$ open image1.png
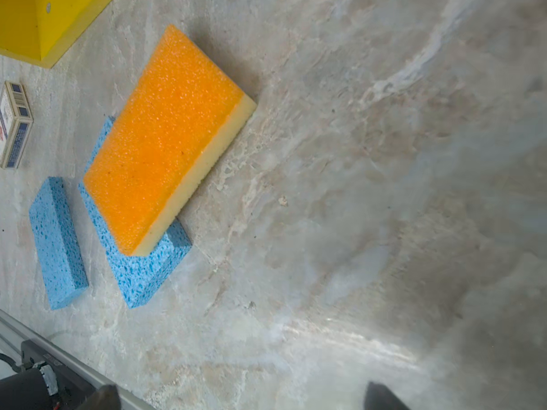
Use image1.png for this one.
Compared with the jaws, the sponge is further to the left in the image.
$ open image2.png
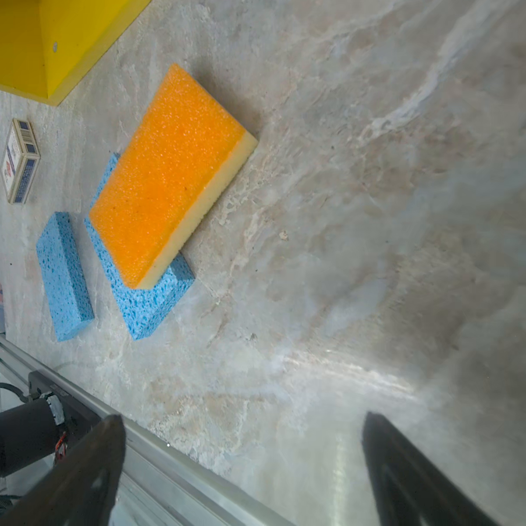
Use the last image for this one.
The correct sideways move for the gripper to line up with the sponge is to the left.
